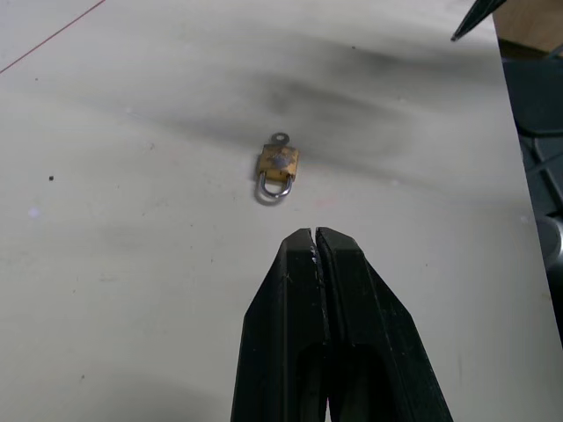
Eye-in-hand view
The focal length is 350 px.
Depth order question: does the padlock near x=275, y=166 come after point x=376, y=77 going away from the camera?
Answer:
no
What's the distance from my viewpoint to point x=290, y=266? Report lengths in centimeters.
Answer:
~7.3 centimeters
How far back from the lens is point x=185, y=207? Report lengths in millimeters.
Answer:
~192 millimeters
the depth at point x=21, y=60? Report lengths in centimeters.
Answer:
~25.6 centimeters
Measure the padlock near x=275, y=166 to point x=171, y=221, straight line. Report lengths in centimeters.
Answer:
~6.7 centimeters
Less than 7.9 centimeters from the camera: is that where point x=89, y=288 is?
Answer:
no
